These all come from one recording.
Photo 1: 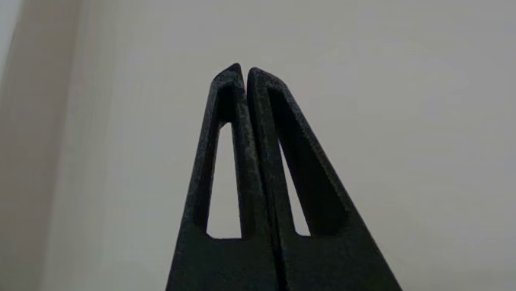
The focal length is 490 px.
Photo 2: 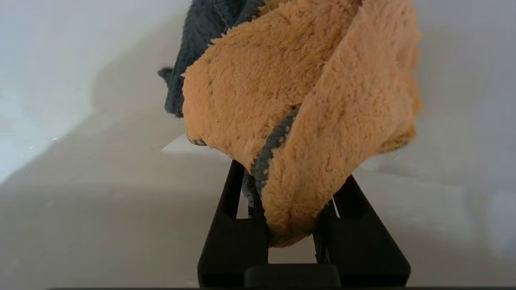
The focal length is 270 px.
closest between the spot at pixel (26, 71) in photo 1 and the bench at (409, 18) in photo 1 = the spot at pixel (26, 71) in photo 1
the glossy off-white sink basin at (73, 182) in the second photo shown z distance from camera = 6.9 in
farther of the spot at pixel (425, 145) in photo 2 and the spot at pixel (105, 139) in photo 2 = the spot at pixel (105, 139) in photo 2
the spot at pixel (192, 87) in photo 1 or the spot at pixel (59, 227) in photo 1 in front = the spot at pixel (59, 227) in photo 1
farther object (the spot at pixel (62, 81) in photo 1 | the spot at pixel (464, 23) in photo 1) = the spot at pixel (464, 23) in photo 1
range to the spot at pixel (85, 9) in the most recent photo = 5.4 in
